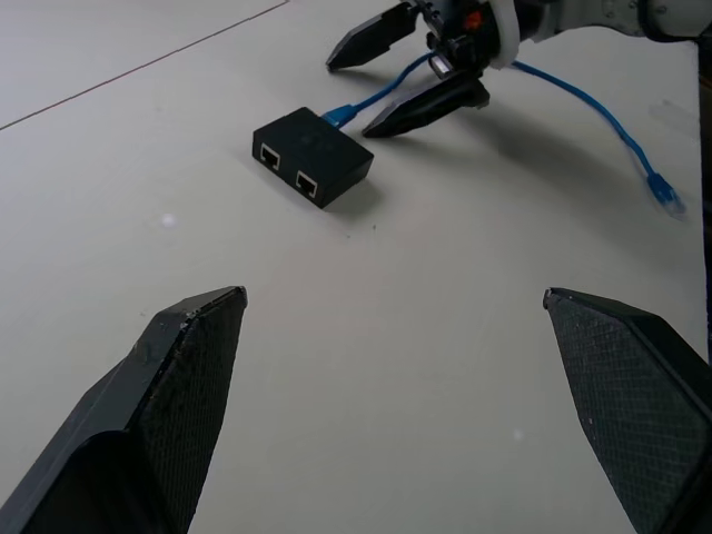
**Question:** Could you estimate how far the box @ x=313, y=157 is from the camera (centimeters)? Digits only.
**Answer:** 24.3

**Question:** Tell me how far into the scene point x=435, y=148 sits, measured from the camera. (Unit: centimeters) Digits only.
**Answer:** 30.0

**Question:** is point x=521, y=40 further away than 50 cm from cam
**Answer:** no

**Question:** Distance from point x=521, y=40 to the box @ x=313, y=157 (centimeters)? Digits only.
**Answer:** 16.3

